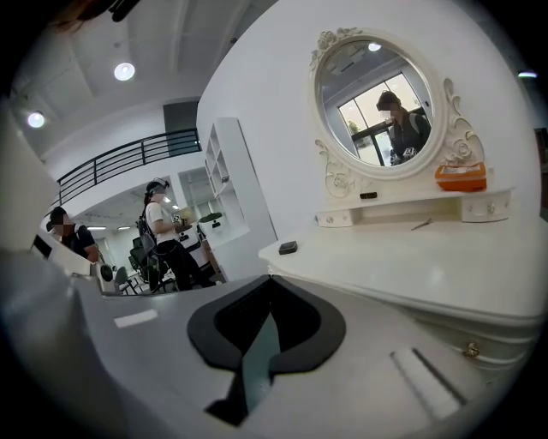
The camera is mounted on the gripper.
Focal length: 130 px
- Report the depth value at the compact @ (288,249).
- 0.459 m
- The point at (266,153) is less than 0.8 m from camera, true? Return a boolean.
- False
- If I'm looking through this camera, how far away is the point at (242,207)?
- 1.150 m
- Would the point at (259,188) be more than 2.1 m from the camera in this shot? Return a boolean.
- False
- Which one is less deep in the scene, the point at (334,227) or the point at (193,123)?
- The point at (334,227)
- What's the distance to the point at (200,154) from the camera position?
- 3.006 m
